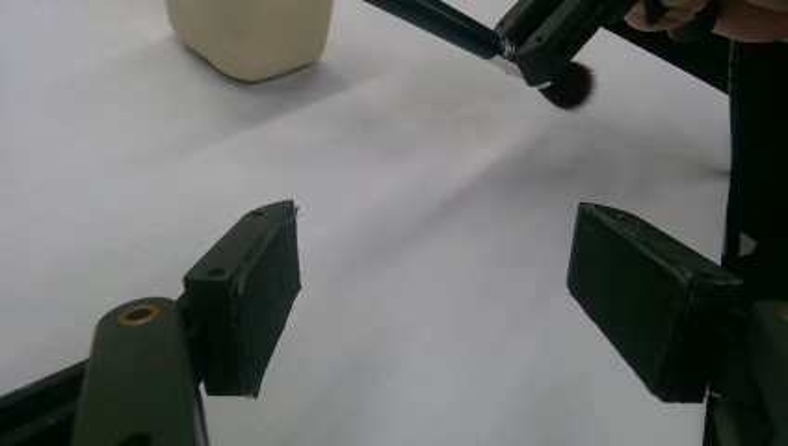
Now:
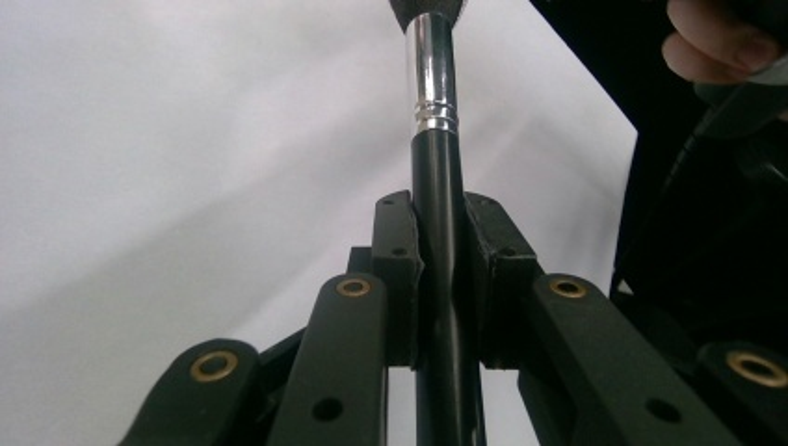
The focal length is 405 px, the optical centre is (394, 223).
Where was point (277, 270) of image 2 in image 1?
[462, 213]
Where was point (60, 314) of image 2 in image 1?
[374, 229]
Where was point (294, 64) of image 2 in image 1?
[441, 110]
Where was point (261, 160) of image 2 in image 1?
[438, 161]
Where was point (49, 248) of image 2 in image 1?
[362, 204]
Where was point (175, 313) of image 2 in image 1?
[419, 231]
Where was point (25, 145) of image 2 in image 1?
[340, 165]
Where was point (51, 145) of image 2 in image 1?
[349, 164]
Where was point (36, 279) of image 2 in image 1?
[362, 216]
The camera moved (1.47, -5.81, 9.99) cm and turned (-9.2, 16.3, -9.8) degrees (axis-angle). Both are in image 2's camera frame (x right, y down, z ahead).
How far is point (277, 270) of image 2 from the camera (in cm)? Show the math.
In image 1: (462, 213)
Lens distortion: small
With the camera's turn undone = (462, 213) rotated by (9.2, -16.3, 9.8) degrees = (353, 149)
Disparity in y = 149 - 270 = -121 px
Pixels from centre = 149 - 223 = -74 px
Depth = (focal length × move down - pixels from centre × move ahead) / disparity = (405 × (-5.81) - (-74) × 9.99) / (-121) = (-2353.05 - (-739.26)) / (-121) = -1613.79 / (-121) = 13.3 cm
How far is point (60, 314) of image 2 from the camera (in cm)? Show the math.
In image 1: (374, 229)
Lens distortion: small
With the camera's turn undone = (374, 229) rotated by (9.2, -16.3, 9.8) degrees = (258, 148)
Disparity in x = 258 - 60 = 198 px
Pixels from centre = 258 - 394 = -136 px
Depth = (focal length × move right - pixels from centre × move ahead) / disparity = (405 × 1.47 - (-136) × 9.99) / 198 = (595.35 - (-1358.64)) / 198 = 1953.99 / 198 = 9.9 cm
